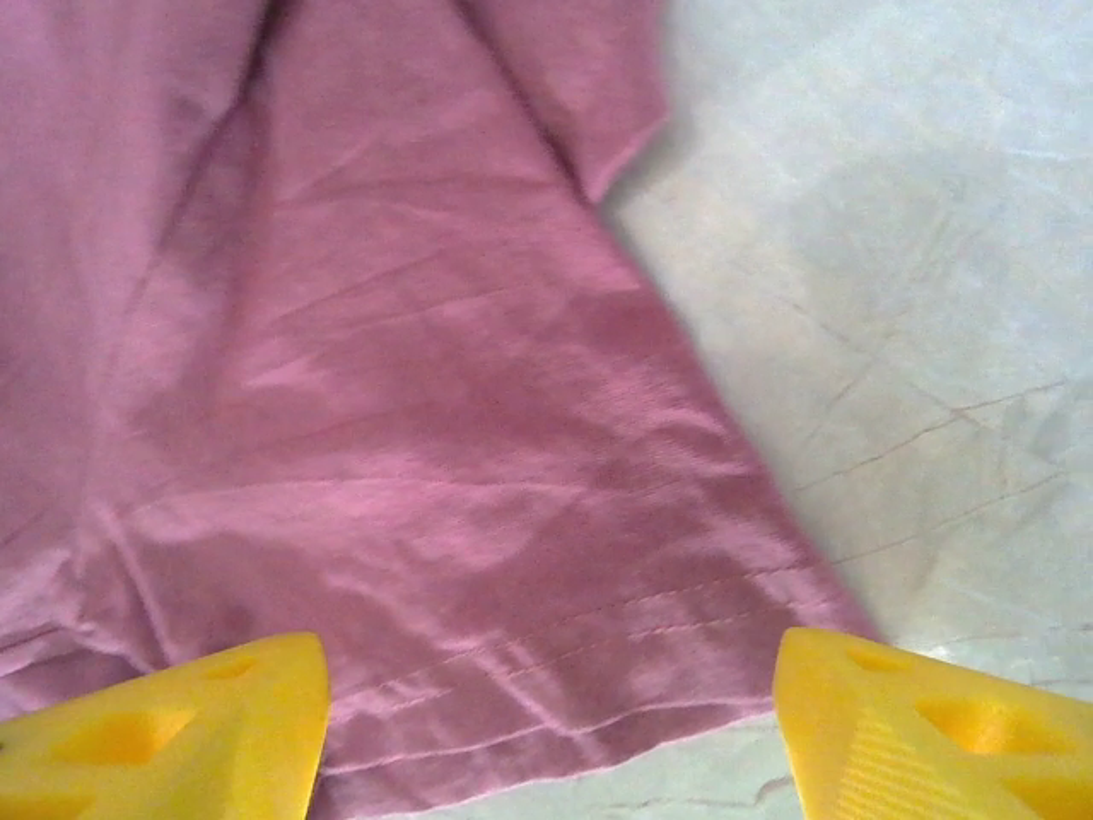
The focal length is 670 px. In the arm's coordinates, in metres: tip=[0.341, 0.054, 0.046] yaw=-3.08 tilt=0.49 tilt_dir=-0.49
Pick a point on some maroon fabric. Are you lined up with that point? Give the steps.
Maroon fabric: at (427, 395)
Spot straight below the gripper: (627, 564)
Gap right in the image ~ -0.039 m
Gap up in the image ~ 0.030 m
Image right, in the arm's axes = (cos(yaw), sin(yaw)) = (cos(-3.08), sin(-3.08)) = (-0.998, -0.062)
Image up, in the arm's axes = (-sin(yaw), cos(yaw)) = (0.062, -0.998)
Move = gap right * image right + gap up * image up = -0.039 * (-0.998, -0.062) + 0.030 * (0.062, -0.998) = (0.041, -0.028) m
Goal = tip + move = (0.341, 0.054) + (0.041, -0.028) = (0.382, 0.026) m
Distance to move = sqrt(0.041**2 + (-0.028)**2) = 0.050 m
Lined up (within 0.02 m)? 0.050 >= 0.02, so no
